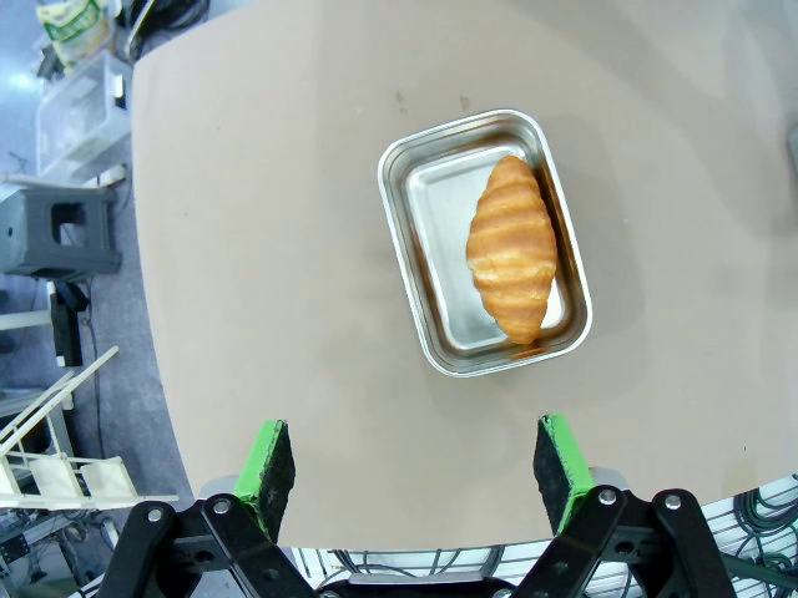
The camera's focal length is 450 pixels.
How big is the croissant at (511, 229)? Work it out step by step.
Actual size: about 14.7 cm
Opposite edges: (511, 156), (511, 340)
Apparent size = 340 - 156 = 184 px
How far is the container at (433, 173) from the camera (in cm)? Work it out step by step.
Actual size: about 19.0 cm
Opposite edges: (453, 122), (517, 365)
Apparent size = sqrt((517 - 453)^2 + (365 - 122)^2) = 251 px
Depth = focal length * actual size / apparent size = 450 * 19.0 / 251 = 34.1 cm
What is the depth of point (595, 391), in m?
0.36
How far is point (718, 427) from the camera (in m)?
0.33
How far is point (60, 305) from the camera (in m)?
1.52
